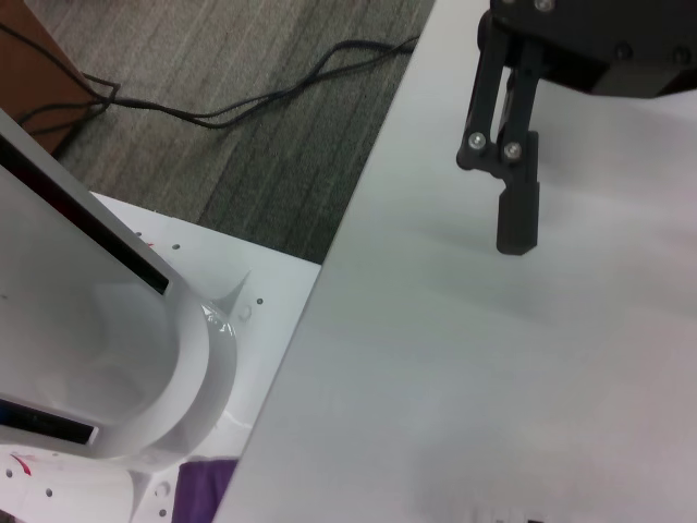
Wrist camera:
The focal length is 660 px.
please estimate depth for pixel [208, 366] approximately 27.1 inches
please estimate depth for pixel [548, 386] approximately 9.0 inches
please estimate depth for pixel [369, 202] approximately 10.4 inches
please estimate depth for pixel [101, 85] approximately 49.5 inches
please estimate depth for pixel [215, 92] approximately 47.8 inches
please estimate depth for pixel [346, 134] approximately 44.6 inches
